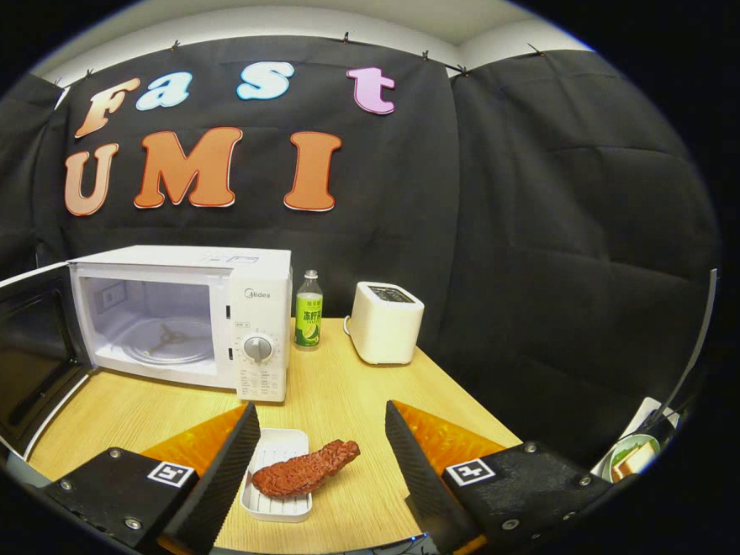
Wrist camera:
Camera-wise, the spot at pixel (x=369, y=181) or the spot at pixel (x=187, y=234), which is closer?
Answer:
the spot at pixel (x=187, y=234)
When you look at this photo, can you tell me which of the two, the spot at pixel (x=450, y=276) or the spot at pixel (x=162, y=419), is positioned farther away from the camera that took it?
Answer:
The spot at pixel (x=450, y=276) sits farther back.
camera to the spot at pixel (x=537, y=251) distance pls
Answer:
Its depth is about 72.1 cm.
